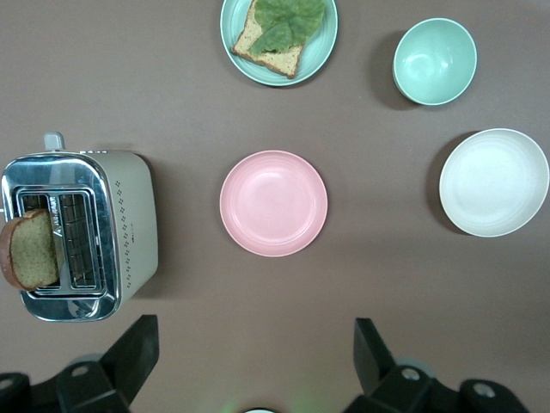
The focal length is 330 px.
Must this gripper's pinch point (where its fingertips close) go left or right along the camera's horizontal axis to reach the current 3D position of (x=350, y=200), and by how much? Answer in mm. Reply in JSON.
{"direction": "right", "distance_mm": 148}

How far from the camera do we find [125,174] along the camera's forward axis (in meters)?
0.521

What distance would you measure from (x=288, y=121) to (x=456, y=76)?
29.9 cm

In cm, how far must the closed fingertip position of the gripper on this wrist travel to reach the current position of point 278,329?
55.0

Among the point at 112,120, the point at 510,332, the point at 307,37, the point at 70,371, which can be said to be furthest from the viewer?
the point at 510,332

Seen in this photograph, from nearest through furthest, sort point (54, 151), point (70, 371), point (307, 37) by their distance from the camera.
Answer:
point (70, 371), point (54, 151), point (307, 37)

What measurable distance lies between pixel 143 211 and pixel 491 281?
2.207ft

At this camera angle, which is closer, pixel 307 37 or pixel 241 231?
pixel 307 37

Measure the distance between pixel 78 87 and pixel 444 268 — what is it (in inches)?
30.50

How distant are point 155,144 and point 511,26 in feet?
2.192

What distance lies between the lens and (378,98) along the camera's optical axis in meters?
0.601

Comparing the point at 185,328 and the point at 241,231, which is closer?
the point at 241,231

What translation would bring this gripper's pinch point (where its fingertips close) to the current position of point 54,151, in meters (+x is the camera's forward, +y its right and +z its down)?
(0.298, -0.302, -0.144)

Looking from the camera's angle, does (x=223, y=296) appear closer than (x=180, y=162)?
No

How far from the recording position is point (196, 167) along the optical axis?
0.630 meters

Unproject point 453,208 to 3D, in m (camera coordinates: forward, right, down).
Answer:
(0.610, 0.324, -0.003)

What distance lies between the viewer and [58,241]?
18.84 inches

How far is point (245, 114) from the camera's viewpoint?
61.1 centimetres

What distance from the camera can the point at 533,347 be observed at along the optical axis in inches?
26.67

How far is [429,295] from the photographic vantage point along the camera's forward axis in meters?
0.663

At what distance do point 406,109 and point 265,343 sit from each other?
20.99 inches

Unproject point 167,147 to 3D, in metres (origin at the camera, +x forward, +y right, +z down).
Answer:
(0.624, -0.207, -0.118)

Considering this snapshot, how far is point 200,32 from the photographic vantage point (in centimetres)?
58.7

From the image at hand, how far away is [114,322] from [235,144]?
0.442m

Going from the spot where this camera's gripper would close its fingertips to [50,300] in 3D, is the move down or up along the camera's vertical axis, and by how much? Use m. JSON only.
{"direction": "down", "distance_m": 0.071}

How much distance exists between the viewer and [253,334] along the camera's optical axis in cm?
68.6

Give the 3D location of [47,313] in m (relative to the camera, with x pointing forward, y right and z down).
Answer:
(0.491, -0.342, 0.154)
